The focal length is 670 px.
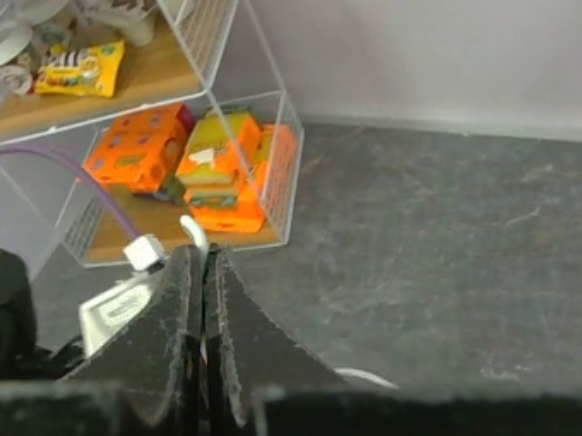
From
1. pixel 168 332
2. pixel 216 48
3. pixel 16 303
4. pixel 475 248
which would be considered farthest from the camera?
pixel 475 248

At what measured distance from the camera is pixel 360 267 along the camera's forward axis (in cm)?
76.7

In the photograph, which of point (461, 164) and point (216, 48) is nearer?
point (216, 48)

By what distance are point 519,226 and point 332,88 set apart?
0.320 meters

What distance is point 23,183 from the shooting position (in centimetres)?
95.9

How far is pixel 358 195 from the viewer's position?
0.835m

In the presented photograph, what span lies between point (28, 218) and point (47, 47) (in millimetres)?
337

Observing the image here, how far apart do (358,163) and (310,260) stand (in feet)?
0.509

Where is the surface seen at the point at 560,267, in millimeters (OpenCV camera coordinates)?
(261, 47, 690)

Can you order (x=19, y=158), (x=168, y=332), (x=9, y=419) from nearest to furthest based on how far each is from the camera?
(x=9, y=419)
(x=168, y=332)
(x=19, y=158)

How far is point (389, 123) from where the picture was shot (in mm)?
899

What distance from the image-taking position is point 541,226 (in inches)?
28.60

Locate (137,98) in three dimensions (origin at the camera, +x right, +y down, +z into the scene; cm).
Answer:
(-15.9, -12.5, 67.7)

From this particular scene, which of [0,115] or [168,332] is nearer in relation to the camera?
[168,332]

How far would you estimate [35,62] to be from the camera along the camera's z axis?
726 mm

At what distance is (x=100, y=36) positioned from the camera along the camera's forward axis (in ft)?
2.485

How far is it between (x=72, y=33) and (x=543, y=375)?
0.623 m

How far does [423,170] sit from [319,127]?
0.177m

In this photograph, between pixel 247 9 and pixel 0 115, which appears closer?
pixel 0 115

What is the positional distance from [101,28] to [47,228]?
37.1 cm

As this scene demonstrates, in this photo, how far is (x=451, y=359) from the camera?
2.183 ft

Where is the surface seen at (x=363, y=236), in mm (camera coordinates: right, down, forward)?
(82, 21, 793)

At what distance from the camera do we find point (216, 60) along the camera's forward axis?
2.214 feet
